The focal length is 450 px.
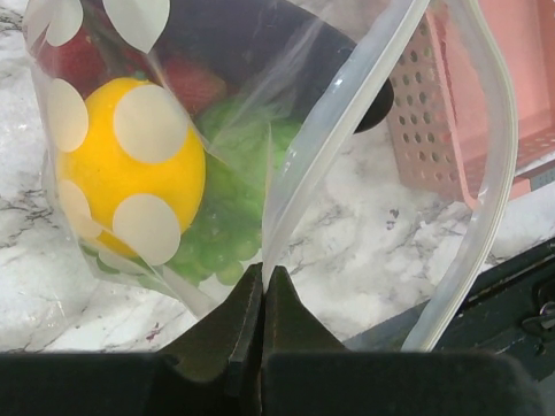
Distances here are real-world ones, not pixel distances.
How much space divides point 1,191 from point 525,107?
0.448 meters

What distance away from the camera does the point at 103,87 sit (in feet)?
0.631

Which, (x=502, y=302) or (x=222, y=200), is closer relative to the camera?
(x=222, y=200)

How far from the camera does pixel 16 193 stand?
287mm

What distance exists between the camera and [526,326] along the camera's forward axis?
0.472 meters

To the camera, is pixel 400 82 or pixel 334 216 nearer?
pixel 400 82

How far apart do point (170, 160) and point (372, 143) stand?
22.4cm

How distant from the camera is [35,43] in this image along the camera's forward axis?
26.7cm

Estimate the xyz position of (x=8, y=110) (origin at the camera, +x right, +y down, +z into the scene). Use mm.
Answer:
(-165, -60, 280)

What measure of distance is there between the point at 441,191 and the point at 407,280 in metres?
0.107

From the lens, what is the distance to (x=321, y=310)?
0.379 metres

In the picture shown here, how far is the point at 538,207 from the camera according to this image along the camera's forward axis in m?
0.461

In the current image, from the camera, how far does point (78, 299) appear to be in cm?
30.7

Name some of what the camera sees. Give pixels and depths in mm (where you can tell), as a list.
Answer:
- zip-top bag [295, 108]
- yellow fruit [129, 171]: 189 mm
- zipper [499, 130]
- red strawberry [193, 84]

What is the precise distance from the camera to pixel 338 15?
0.351 m

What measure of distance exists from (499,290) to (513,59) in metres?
0.229

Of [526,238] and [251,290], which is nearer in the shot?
[251,290]

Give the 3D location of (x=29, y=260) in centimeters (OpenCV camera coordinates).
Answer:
(-16.1, 3.4, 29.4)
